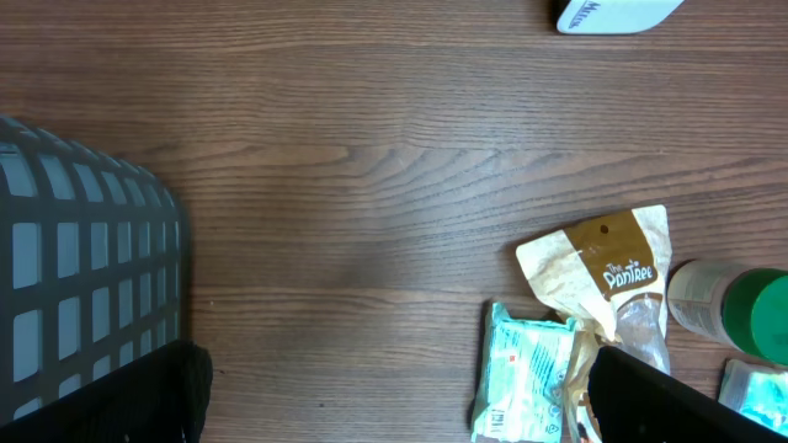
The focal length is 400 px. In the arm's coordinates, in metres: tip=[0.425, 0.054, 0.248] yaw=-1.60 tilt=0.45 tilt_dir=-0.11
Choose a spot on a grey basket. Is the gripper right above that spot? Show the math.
Grey basket: at (94, 229)
Where the gripper would land: (382, 260)
Error right in the picture ≈ -0.146 m
Error up in the picture ≈ 0.028 m
Picture right, in the arm's axes = (cos(yaw), sin(yaw)) = (cos(-1.60), sin(-1.60)) = (-0.029, -1.000)
Picture up, in the arm's axes = (-sin(yaw), cos(yaw)) = (1.000, -0.029)
Move = error right × picture right + error up × picture up = -0.146 × (-0.029, -1.000) + 0.028 × (1.000, -0.029) = (0.032, 0.145) m
Goal = tip + move = (0.425, 0.054) + (0.032, 0.145) = (0.457, 0.199) m
Distance to move = √(0.032² + 0.145²) = 0.148 m
Lined up (within 0.02 m)? 0.148 ≥ 0.02, so no
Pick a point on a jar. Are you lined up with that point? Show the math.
Jar: at (727, 295)
Where the gripper would land: (382, 260)
Error right in the picture ≈ 0.257 m
Error up in the picture ≈ -0.018 m
Picture right, in the arm's axes = (cos(yaw), sin(yaw)) = (cos(-1.60), sin(-1.60)) = (-0.029, -1.000)
Picture up, in the arm's axes = (-sin(yaw), cos(yaw)) = (1.000, -0.029)
Move = error right × picture right + error up × picture up = 0.257 × (-0.029, -1.000) + (-0.018) × (1.000, -0.029) = (-0.025, -0.256) m
Goal = tip + move = (0.425, 0.054) + (-0.025, -0.256) = (0.400, -0.202) m
Distance to move = √((-0.025)² + (-0.256)²) = 0.257 m
Lined up (within 0.02 m)? 0.257 ≥ 0.02, so no
